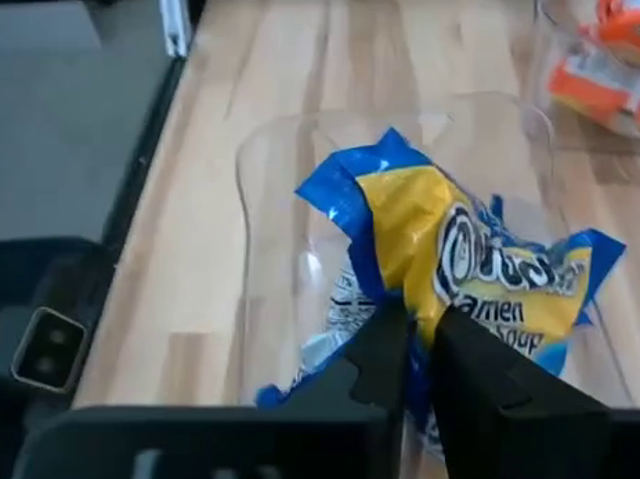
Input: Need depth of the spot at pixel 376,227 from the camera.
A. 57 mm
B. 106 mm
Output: B
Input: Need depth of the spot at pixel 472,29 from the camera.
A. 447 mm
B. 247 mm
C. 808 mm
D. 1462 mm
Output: A
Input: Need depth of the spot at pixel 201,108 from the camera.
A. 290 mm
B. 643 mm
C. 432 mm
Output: C
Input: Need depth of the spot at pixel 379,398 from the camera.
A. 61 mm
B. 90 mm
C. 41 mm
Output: A
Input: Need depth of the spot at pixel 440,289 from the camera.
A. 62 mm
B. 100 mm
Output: B
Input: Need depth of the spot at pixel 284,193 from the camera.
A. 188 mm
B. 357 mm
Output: B
